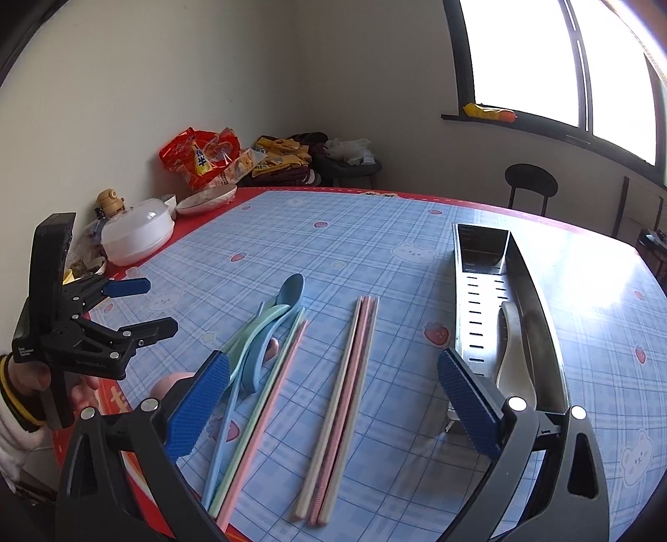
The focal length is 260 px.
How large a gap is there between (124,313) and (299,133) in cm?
127.7

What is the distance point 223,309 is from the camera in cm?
29.7

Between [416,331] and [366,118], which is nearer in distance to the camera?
[416,331]

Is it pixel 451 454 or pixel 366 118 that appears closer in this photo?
pixel 451 454

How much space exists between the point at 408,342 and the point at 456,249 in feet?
0.41

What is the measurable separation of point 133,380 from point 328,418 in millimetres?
224

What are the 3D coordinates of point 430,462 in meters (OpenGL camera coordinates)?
(0.067, -0.127, -0.133)

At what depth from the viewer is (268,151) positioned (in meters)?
1.04

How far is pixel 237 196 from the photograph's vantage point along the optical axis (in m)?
0.75

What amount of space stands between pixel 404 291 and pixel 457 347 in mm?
128

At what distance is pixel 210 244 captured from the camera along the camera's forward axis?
47.4 centimetres

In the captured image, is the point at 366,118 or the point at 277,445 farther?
the point at 366,118

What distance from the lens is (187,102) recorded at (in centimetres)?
69.0

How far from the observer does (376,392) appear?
7.44 inches

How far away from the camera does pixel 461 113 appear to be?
901mm

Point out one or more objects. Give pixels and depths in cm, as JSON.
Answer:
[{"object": "white lidded container", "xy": [138, 236], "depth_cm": 43.8}, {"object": "loose chopsticks", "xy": [342, 400], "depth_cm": 18.4}, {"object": "black stool", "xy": [532, 184], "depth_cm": 75.5}, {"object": "metal holder", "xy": [480, 267], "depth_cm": 30.4}, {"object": "blue plaid tablecloth", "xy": [354, 242], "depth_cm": 39.8}]

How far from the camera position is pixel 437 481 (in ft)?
0.39

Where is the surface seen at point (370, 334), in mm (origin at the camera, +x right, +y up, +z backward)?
(36, -54, -235)
